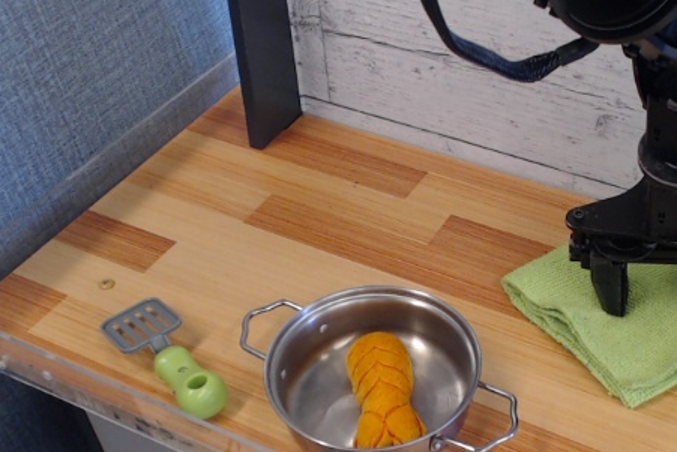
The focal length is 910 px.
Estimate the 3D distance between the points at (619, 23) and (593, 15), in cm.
0.9
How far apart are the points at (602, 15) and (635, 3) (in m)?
0.013
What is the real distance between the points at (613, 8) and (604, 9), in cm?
0.3
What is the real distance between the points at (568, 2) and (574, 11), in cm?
0.4
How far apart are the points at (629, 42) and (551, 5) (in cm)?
3.7
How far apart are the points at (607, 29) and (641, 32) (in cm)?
1.0
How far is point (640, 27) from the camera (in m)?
0.277
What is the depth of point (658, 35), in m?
0.273
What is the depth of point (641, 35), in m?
0.272
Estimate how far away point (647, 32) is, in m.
0.271
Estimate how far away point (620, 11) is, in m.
0.269
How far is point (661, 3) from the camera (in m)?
0.263
